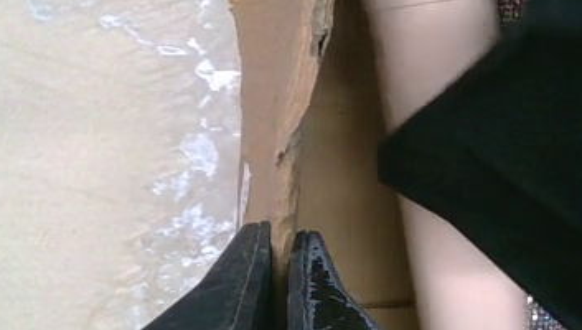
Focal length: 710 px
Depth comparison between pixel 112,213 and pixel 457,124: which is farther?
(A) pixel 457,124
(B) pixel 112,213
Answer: B
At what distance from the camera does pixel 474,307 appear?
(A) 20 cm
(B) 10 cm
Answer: A
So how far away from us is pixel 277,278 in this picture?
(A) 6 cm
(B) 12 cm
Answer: B
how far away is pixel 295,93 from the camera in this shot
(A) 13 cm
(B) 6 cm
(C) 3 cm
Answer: A
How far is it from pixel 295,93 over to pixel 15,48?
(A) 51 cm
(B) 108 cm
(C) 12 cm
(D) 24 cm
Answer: D
